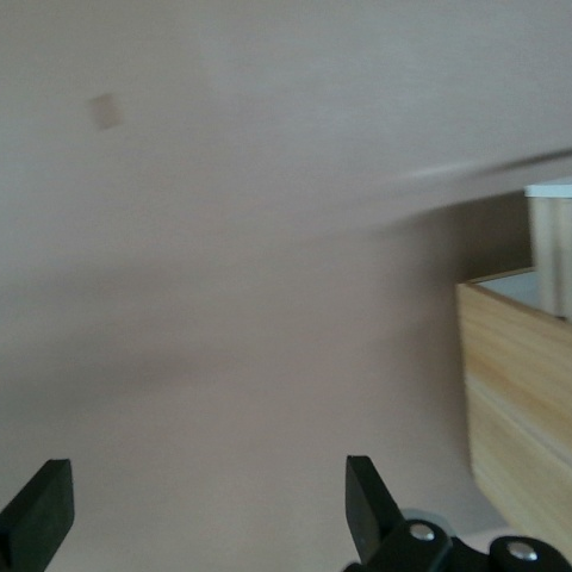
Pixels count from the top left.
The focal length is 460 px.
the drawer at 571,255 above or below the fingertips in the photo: Above.
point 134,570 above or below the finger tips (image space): Below.
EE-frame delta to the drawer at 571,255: 26cm to the right / 7cm up / 19cm forward.
